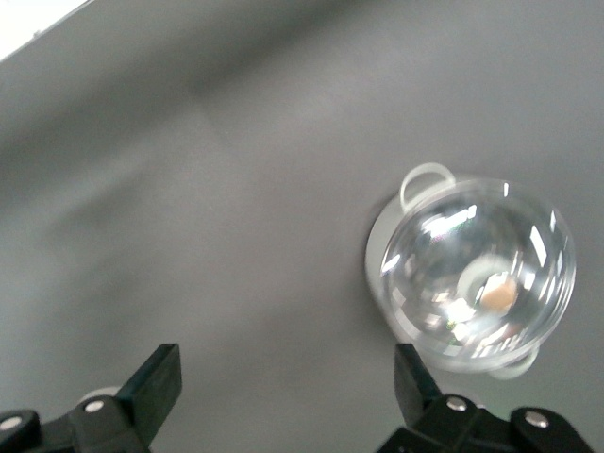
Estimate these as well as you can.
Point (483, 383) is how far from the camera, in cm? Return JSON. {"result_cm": 61.9}
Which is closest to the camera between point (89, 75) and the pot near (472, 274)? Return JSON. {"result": "pot near (472, 274)"}
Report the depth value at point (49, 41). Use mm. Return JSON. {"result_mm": 537}
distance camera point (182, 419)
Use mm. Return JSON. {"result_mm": 634}
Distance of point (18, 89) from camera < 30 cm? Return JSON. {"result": false}
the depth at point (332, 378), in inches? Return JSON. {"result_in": 24.4}
